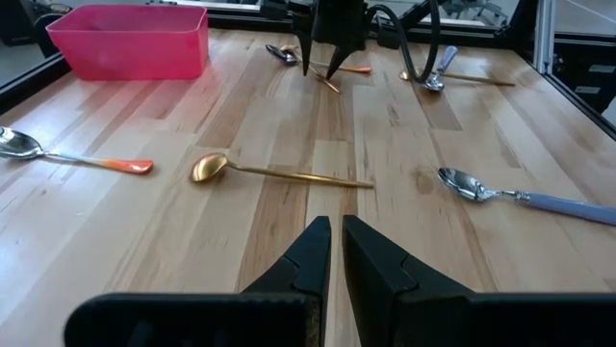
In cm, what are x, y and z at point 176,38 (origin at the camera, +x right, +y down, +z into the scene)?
(-17.5, -18.1, 40.6)

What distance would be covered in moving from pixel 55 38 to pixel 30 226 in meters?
0.28

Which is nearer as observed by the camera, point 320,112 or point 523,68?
point 320,112

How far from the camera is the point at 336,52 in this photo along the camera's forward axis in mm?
421

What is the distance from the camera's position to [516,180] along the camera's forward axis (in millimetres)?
311

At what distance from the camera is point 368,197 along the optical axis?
0.935ft

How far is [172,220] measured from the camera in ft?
0.84

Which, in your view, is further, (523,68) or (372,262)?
(523,68)

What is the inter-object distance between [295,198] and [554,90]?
455 millimetres

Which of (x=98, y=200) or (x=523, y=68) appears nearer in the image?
(x=98, y=200)

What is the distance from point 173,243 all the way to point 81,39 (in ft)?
1.10

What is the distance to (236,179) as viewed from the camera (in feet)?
0.97

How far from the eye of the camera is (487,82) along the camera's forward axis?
0.48 meters

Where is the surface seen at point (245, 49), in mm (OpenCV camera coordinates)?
(-111, -219, 539)

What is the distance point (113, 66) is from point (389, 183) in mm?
399

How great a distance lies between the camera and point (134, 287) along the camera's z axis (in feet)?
0.69

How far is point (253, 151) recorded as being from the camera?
1.074 feet

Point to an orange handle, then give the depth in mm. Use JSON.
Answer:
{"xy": [359, 69], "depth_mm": 489}
